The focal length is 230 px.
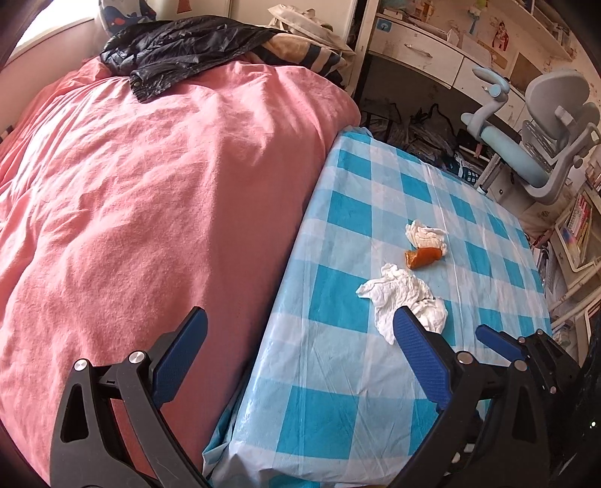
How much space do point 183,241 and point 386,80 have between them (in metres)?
1.576

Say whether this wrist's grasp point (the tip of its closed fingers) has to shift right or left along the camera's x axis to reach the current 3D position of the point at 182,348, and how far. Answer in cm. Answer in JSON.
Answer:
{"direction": "left", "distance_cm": 4.8}

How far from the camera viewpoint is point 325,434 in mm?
127

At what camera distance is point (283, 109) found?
1.085ft

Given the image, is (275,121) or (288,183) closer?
(288,183)

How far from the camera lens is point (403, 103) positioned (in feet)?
3.939

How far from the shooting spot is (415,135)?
1.108 metres

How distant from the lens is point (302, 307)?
0.623 feet

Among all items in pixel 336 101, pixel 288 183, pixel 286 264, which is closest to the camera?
pixel 286 264

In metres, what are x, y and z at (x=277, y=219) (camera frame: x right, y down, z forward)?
(-0.022, -0.026, 0.235)

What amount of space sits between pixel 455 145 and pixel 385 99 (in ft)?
1.807

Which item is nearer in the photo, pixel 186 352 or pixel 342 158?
pixel 186 352

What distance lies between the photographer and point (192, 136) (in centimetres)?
22.8

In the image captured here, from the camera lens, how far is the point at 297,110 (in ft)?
1.183

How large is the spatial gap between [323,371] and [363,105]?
1.492m

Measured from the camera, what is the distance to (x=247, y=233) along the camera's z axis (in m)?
0.203

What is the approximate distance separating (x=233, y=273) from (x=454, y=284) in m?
0.250

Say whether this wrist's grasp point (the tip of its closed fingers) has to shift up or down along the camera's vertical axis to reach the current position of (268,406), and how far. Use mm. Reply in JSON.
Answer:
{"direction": "down", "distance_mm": 83}

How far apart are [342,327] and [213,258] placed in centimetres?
11.9

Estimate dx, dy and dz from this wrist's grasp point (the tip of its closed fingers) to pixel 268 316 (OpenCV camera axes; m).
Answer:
(-0.027, 0.029, 0.065)

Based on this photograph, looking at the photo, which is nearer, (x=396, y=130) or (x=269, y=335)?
(x=269, y=335)

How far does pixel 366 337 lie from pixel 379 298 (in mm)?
38

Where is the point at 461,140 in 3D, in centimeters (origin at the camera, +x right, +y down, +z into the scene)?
(110.4, -70.8, 117.8)

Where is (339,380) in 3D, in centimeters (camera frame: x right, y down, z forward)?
(3.2, 10.6, 15.7)

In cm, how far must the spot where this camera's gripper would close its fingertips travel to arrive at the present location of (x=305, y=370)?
6.8

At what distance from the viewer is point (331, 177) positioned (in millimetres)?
301

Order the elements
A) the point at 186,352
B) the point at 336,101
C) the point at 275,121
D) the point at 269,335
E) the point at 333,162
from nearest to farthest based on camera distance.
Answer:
1. the point at 186,352
2. the point at 269,335
3. the point at 275,121
4. the point at 333,162
5. the point at 336,101
